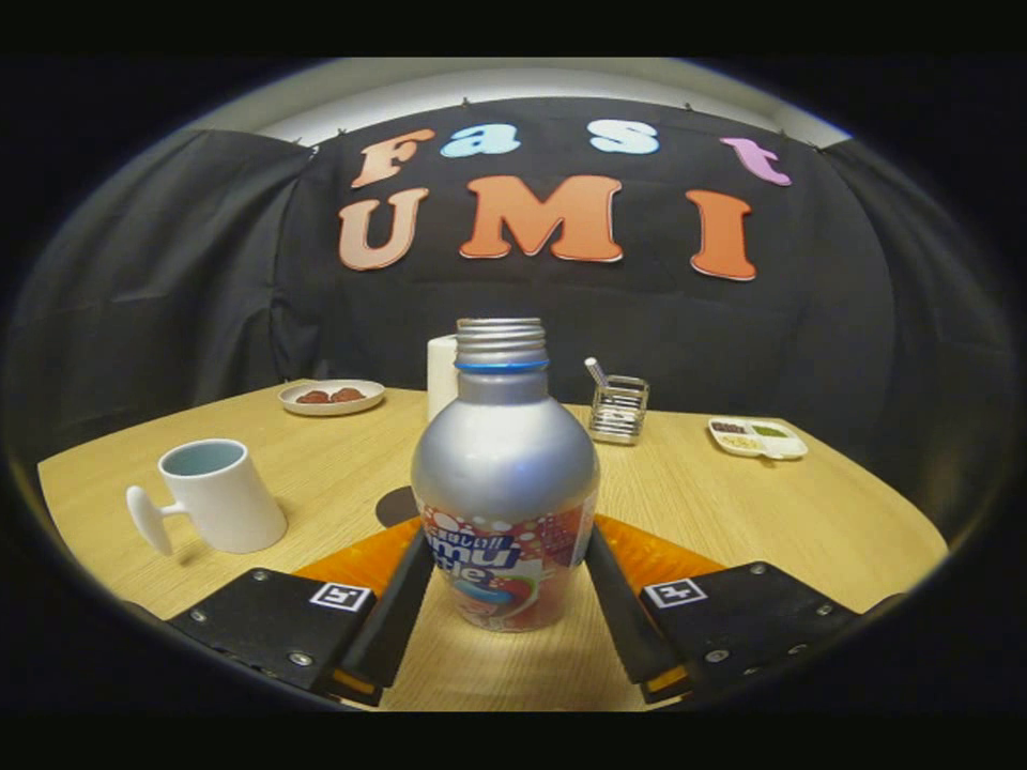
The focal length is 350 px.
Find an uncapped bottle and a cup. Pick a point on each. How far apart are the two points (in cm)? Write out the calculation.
Uncapped bottle: pixel (505, 481), depth ≈ 9.5 cm
Cup: pixel (217, 494), depth ≈ 16.7 cm
Difference across the image ≈ 19.4 cm
Depth difference = 16.7 − 9.5 = 7.2 cm
Total distance = √(difference across the image² + depth difference²) = √(19.4² + 7.2²) = 20.7 cm
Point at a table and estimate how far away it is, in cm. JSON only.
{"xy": [767, 513], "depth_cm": 27.5}
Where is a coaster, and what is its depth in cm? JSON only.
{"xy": [395, 506], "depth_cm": 30.0}
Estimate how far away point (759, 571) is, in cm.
6.7
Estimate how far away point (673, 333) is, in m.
0.761
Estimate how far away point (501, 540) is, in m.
0.099
